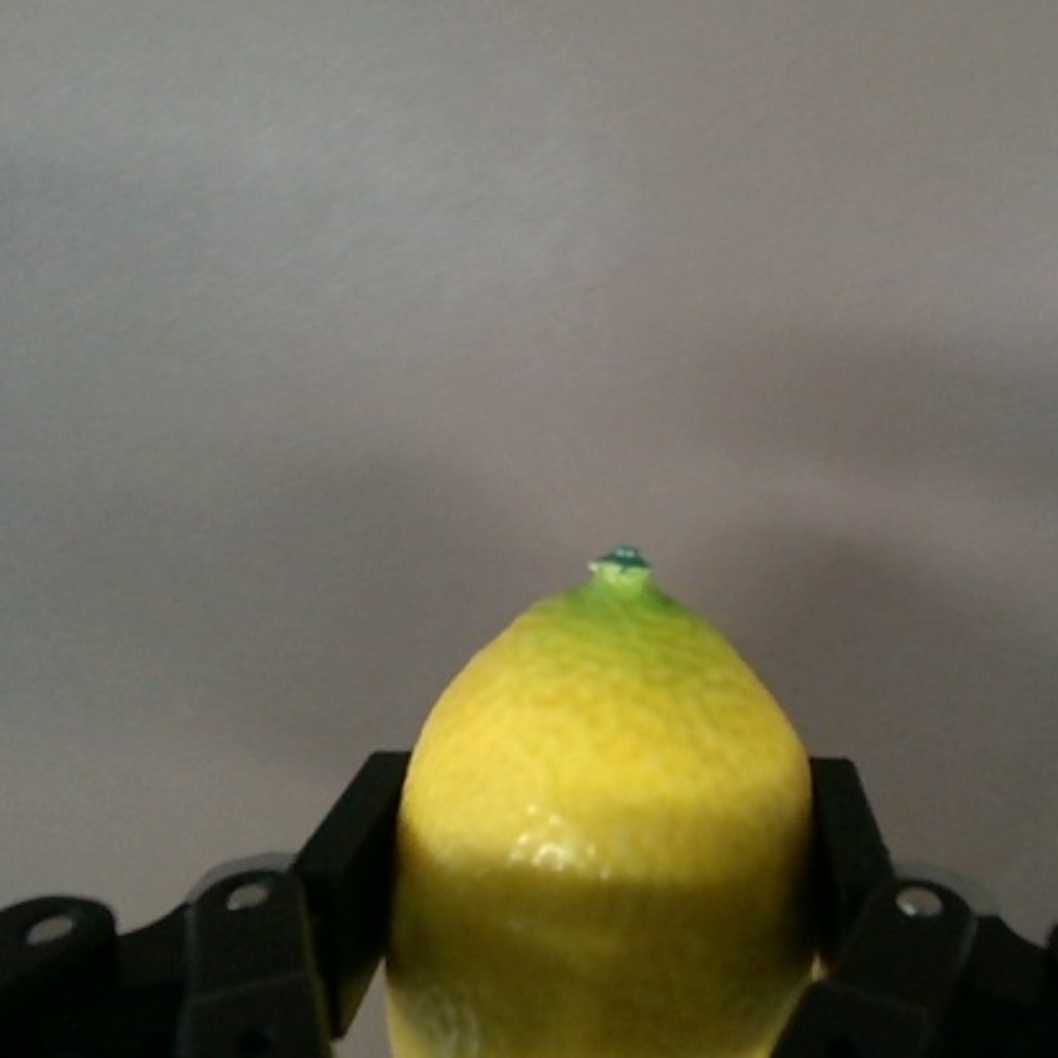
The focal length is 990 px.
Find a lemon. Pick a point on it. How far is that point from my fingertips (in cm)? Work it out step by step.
Where the fingertips would meet: at (610, 830), depth ≈ 16.4 cm
Lemon: at (604, 816), depth ≈ 11.8 cm
Ahead = object depth - fingertip depth = 11.8 - 16.4 = -4.6 cm
Right of the fingertips ≈ 0.2 cm
Down from the fingertips ≈ -1.9 cm
Straight-line distance = √(ahead² + right² + down²) = √((-4.6)² + 0.2² + (-1.9)²) = 5.0 cm
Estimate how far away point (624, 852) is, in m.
0.116
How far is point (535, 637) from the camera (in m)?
0.139
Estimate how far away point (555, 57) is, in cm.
22.7
